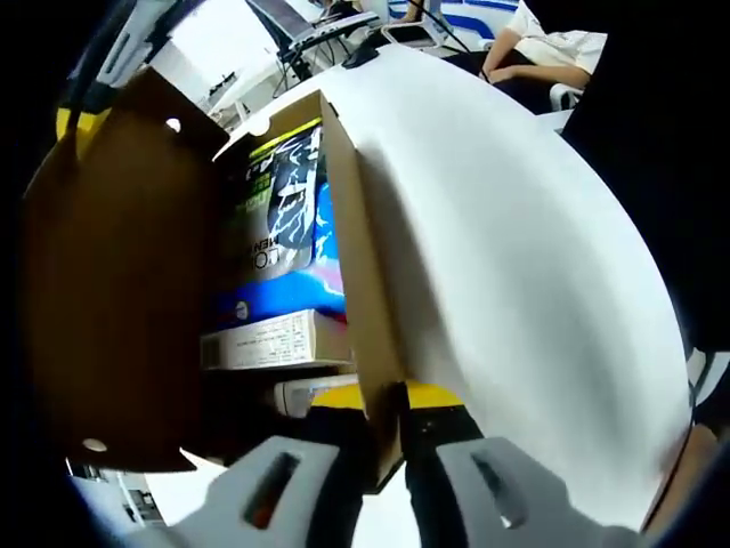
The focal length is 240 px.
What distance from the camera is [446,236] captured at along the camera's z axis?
185 mm

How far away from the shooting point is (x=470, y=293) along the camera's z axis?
16.4 cm

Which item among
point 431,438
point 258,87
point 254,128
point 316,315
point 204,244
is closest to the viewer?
point 431,438

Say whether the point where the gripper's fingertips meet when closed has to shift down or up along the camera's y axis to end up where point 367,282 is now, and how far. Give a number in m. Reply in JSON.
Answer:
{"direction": "up", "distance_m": 0.048}

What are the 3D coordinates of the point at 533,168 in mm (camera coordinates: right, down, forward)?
(145, -104, 177)

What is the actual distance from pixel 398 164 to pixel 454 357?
0.624ft

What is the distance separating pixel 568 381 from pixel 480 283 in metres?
0.100

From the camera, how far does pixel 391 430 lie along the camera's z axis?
0.099 m

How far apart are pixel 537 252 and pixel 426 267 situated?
3.54 inches

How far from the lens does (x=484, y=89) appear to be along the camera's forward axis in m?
0.238

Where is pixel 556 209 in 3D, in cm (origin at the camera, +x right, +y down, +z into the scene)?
(14.9, -5.8, 15.8)

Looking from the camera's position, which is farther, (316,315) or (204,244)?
(204,244)

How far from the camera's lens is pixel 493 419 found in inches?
5.03

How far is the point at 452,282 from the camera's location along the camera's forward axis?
0.171 metres

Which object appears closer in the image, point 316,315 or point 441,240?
point 316,315

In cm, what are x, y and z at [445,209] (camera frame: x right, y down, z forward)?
(5.5, -5.8, 19.4)

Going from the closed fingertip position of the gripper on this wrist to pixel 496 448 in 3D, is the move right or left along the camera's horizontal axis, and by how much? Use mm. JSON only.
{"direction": "right", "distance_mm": 37}

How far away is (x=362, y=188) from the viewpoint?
0.216 m

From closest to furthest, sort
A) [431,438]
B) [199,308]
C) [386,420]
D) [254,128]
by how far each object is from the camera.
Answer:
[431,438], [386,420], [199,308], [254,128]

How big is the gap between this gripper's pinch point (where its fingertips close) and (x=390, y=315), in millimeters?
53

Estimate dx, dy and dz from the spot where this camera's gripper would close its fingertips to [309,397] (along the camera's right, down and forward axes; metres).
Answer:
(-0.045, 0.031, 0.019)

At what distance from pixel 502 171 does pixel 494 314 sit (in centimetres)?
13.3

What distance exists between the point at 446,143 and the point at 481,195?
3.19 inches

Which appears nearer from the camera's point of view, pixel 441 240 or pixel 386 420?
pixel 386 420

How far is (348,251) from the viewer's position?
0.118 metres

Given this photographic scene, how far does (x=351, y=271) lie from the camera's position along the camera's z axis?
115 mm

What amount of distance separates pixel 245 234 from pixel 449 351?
18.0 cm
